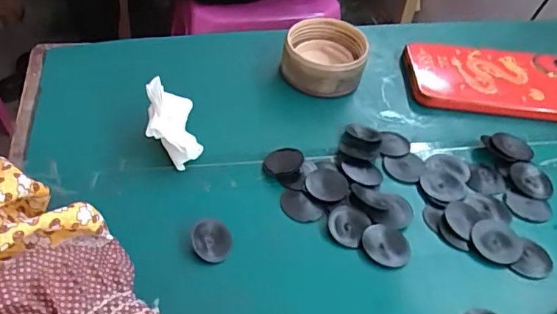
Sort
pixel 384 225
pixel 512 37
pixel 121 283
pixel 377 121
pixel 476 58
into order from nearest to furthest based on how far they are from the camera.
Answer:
pixel 121 283 < pixel 384 225 < pixel 377 121 < pixel 476 58 < pixel 512 37

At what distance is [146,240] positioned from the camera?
0.30 meters

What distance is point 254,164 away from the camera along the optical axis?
0.36 metres

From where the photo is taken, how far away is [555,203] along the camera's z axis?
1.256 ft

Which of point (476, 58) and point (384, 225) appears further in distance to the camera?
point (476, 58)

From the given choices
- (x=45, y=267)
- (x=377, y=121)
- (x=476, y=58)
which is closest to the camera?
(x=45, y=267)

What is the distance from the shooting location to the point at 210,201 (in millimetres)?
329

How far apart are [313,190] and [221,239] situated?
0.254 feet

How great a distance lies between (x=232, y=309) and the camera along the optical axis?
301 millimetres

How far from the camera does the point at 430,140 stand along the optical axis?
1.348 ft

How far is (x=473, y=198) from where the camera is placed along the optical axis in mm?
372

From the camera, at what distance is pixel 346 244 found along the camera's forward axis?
0.33 metres

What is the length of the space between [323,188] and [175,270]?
0.387ft

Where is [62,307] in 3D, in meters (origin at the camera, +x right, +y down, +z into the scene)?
(-0.091, 0.064, 0.198)

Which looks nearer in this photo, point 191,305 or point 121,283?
point 121,283

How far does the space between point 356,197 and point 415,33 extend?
22.5cm

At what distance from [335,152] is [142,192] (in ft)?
0.49

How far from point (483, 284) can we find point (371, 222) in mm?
69

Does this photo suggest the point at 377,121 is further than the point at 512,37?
No

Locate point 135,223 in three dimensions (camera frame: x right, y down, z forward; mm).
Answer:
(-94, 44, 310)

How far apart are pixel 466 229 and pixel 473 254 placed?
0.052 feet

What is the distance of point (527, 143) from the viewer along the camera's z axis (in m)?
0.42

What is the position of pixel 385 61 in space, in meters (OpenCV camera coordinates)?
(0.092, -0.087, 0.469)
